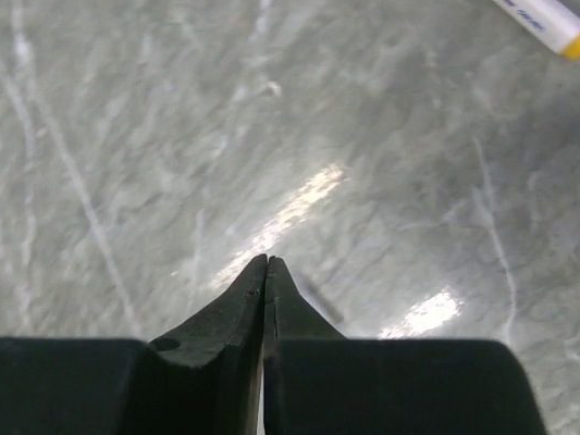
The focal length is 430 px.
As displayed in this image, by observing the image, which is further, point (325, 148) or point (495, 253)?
point (325, 148)

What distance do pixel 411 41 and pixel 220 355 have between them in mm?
172

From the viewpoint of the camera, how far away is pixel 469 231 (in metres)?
0.197

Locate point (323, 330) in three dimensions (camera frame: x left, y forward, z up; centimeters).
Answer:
(-0.7, 8.6, -2.3)

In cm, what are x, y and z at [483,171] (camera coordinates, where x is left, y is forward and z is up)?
(-8.6, 19.0, 2.1)

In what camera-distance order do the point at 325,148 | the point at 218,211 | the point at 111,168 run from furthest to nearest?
the point at 111,168
the point at 218,211
the point at 325,148

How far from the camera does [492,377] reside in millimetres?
33

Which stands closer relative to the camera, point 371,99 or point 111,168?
point 371,99

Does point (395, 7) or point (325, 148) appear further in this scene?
point (325, 148)

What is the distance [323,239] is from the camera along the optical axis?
0.225 metres

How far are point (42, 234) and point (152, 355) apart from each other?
0.318 meters

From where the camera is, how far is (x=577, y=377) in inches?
7.56

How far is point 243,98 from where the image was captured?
0.744 feet

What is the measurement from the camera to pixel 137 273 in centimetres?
27.8

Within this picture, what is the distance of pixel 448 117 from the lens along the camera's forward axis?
191mm

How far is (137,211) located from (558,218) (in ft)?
0.747

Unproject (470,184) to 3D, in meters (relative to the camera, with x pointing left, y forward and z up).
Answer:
(-0.081, 0.193, 0.015)

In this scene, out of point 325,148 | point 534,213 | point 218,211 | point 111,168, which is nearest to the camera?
point 534,213

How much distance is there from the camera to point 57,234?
0.301 metres

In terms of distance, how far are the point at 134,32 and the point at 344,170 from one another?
0.147m

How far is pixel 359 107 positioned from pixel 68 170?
201 mm

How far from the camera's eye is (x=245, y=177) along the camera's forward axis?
23.5cm

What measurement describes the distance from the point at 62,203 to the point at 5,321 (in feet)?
0.429
